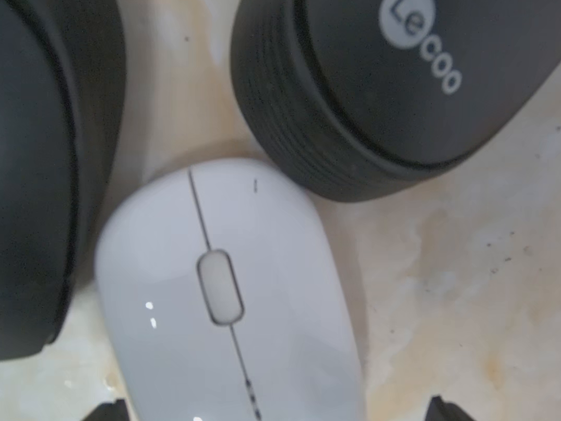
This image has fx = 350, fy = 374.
> whats the distance gripper tips -> the white mouse at pixel (225, 310)
Tell me briefly.
That's about 0.031 m.
